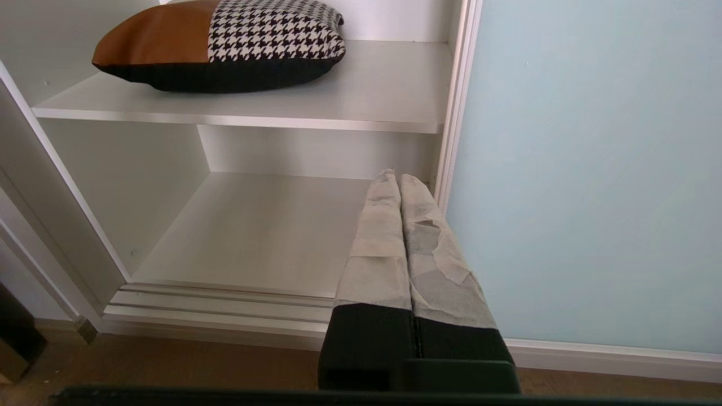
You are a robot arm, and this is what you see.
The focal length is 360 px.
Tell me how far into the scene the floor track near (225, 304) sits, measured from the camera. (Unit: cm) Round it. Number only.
83
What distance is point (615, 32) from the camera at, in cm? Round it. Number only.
40
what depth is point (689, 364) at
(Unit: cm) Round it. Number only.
79
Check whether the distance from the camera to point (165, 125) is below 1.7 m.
Yes
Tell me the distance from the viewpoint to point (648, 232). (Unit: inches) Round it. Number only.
23
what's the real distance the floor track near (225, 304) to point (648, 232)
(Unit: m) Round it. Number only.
0.84
